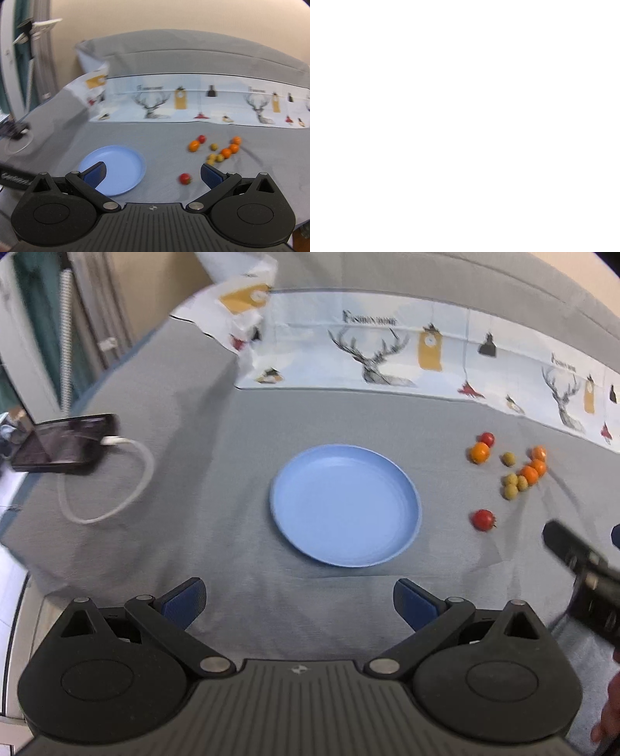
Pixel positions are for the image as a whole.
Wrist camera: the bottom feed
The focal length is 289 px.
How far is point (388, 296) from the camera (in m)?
0.500
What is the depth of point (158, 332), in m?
0.373
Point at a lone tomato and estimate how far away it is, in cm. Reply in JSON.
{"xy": [482, 520], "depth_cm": 35.6}
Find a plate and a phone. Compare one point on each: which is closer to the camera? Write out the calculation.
Plate: at (344, 504), depth ≈ 38.3 cm
Phone: at (64, 443), depth ≈ 22.2 cm
Depths: 22.2 < 38.3
Closer to the camera: phone
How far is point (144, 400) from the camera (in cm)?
29.7
